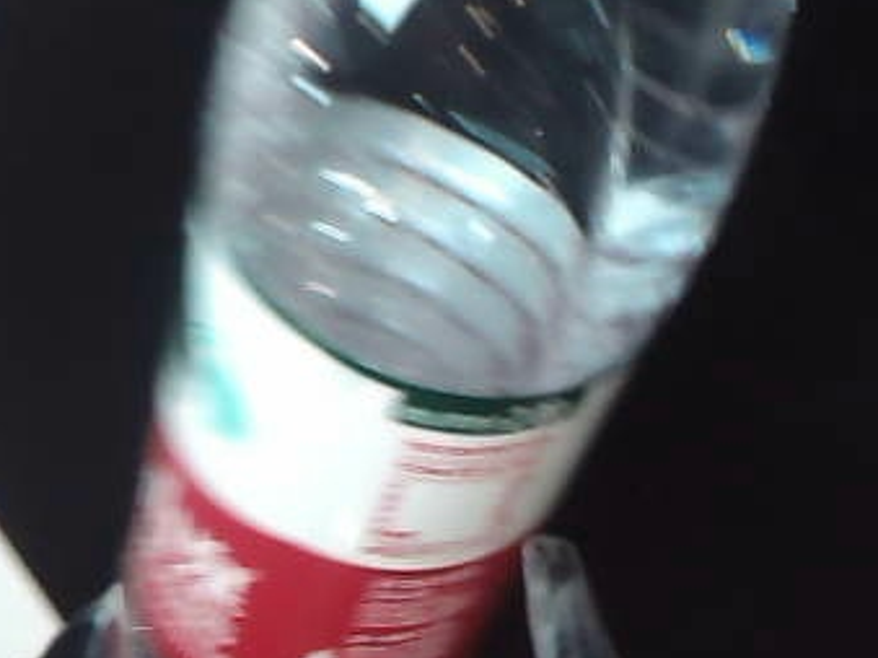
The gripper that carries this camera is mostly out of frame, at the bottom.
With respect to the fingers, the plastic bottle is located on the right.
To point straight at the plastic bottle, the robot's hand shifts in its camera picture up.
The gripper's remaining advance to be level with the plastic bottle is 0.058 m.
